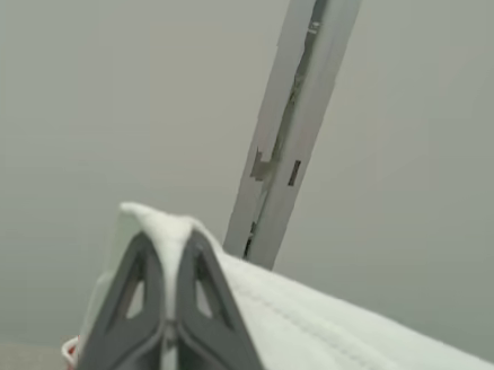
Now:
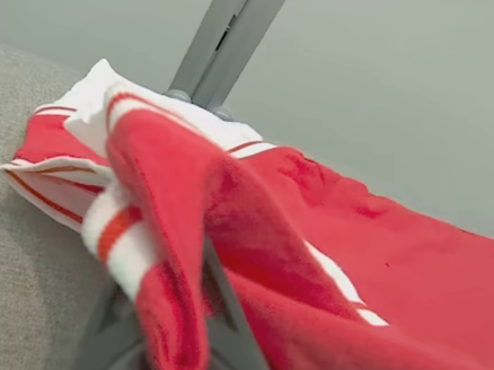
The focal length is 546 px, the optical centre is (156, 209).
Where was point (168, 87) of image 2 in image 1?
hidden
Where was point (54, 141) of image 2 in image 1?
out of view
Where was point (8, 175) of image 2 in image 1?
out of view
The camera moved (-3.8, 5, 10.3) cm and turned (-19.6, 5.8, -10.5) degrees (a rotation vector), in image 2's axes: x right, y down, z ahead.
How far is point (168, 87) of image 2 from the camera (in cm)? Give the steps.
Match in image 1: hidden, so can't triangulate
Estimated depth ~ 68.3 cm
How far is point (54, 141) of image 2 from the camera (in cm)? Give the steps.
Match in image 1: out of view, so can't triangulate
Estimated depth ~ 26.3 cm
